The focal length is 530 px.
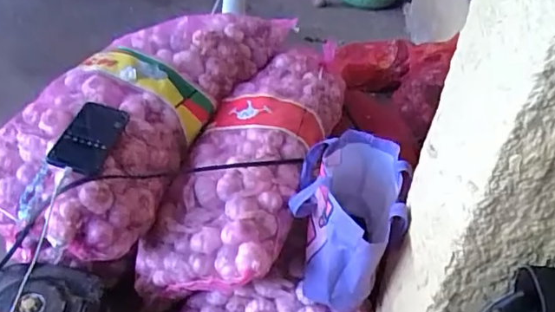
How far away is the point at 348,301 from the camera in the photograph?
2.837 feet

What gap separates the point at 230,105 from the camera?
107.5 cm

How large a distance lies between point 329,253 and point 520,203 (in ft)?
1.154

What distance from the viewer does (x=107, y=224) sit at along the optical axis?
0.799 meters

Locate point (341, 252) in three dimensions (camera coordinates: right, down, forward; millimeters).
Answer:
(98, 148, 815)

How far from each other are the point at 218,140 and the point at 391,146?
32.3 cm

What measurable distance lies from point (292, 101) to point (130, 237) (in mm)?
413

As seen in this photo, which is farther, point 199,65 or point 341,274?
point 199,65

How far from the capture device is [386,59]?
177.0cm

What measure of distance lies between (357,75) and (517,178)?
126.8cm

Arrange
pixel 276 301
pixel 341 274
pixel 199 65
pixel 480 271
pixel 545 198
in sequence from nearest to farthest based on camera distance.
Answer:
1. pixel 545 198
2. pixel 480 271
3. pixel 341 274
4. pixel 276 301
5. pixel 199 65

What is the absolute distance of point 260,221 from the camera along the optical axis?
2.807 feet

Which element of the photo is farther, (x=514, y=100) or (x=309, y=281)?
(x=309, y=281)

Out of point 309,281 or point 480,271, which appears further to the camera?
point 309,281

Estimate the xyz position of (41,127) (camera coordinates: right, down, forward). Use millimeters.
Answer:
(-397, -47, 893)

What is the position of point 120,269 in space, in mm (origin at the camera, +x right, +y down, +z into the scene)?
(-307, 220, 1038)

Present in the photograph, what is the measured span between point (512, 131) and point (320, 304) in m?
0.519

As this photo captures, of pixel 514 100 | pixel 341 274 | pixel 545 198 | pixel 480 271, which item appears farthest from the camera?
pixel 341 274

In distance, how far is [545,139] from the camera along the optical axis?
0.494 m

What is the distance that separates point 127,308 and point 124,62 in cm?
49.1

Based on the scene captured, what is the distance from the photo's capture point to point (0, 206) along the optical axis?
840 mm

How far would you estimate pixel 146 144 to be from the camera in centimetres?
90.7

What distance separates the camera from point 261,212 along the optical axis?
856 millimetres
